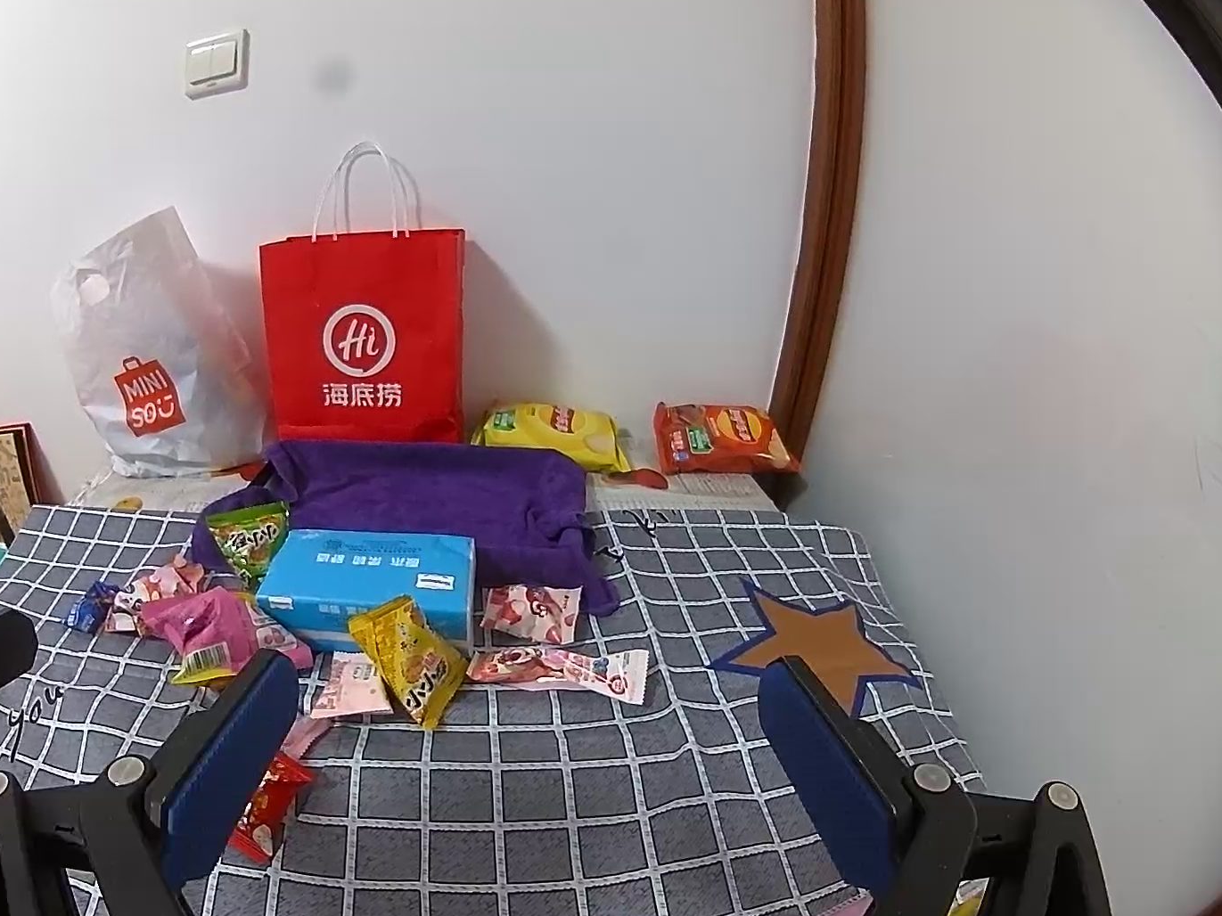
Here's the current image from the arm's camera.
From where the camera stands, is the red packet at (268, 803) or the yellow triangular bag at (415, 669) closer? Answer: Closer: the red packet
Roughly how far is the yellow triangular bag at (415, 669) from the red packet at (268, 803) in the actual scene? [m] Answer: Best guess: 0.128m.
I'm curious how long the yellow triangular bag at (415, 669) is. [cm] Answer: Looks like 8.2cm.
